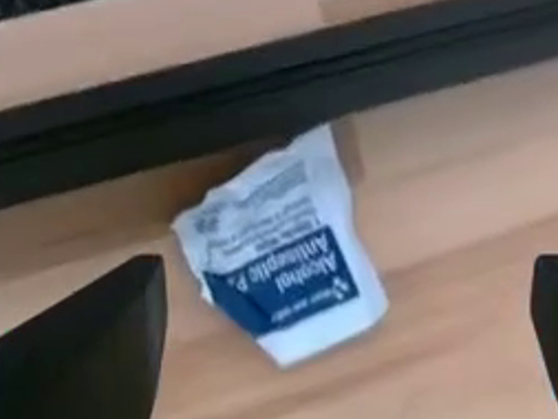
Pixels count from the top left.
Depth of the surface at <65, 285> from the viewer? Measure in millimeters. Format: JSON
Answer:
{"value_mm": 167}
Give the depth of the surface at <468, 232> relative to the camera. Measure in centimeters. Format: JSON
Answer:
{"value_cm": 17.9}
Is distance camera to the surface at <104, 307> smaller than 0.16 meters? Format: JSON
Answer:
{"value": true}
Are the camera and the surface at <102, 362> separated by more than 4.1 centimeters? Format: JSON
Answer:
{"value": true}
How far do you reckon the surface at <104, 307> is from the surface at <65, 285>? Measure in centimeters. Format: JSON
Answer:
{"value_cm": 8.6}
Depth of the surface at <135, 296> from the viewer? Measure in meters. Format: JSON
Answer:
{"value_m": 0.090}
